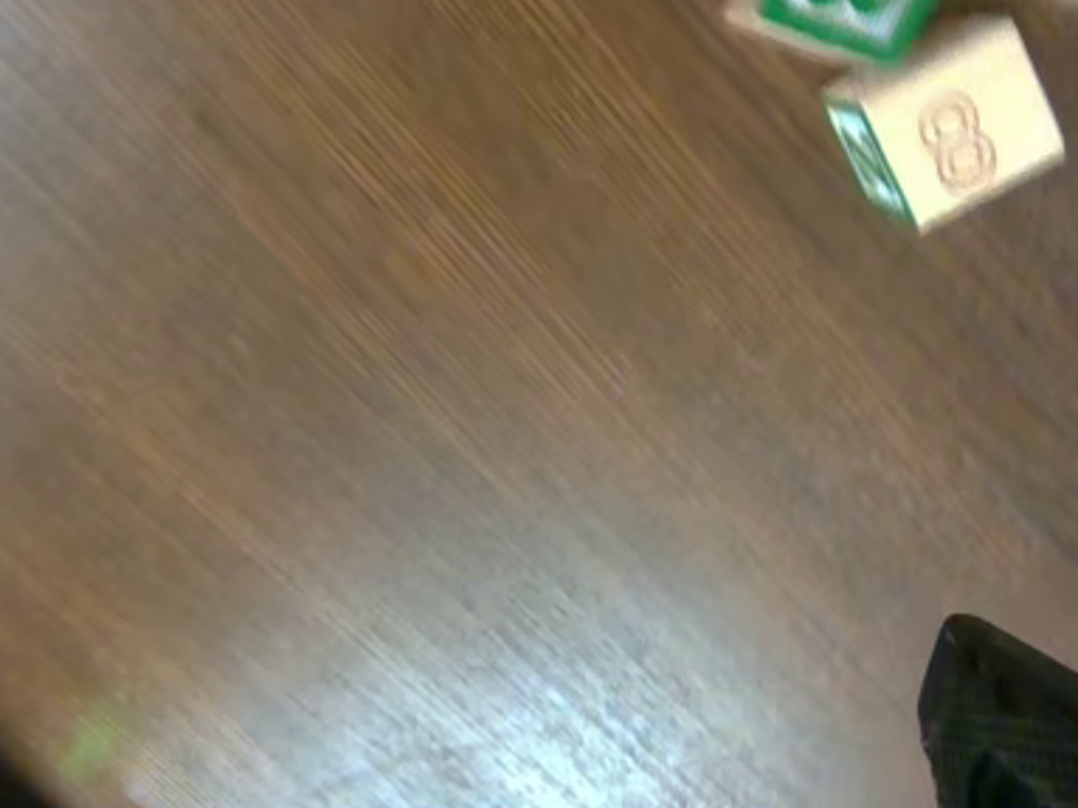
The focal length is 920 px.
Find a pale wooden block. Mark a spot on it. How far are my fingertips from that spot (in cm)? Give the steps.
Where the fingertips would meet: at (408, 692), depth ≈ 9.5 cm
Pale wooden block: at (944, 122), depth ≈ 18.0 cm
Ahead = object depth − fingertip depth = 18.0 − 9.5 = 8.5 cm
Right of the fingertips ≈ 10.5 cm
Down from the fingertips ≈ -8.3 cm
Total distance = √(ahead² + right² + down²) = √(8.5² + 10.5² + (-8.3)²) = 15.9 cm
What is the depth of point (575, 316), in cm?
23.3
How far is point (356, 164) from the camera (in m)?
0.226
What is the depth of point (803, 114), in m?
0.211
